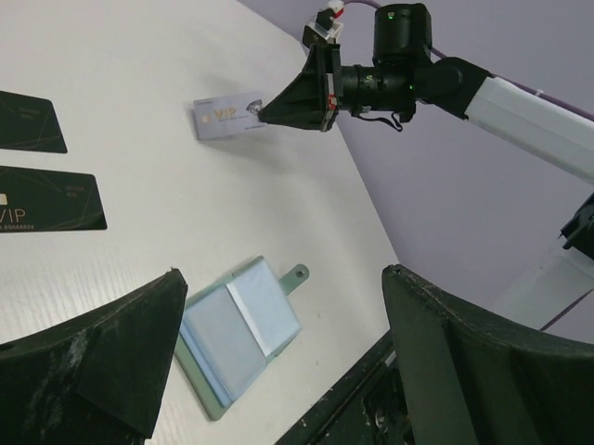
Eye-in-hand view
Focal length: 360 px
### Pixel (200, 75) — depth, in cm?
51.4 centimeters

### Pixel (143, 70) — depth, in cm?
42.5 centimeters

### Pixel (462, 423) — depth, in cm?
7.8 centimeters

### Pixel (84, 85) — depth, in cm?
35.2 centimeters

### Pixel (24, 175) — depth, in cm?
27.5 centimeters

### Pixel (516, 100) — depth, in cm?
40.4 centimeters

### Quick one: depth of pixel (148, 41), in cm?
45.4 centimeters

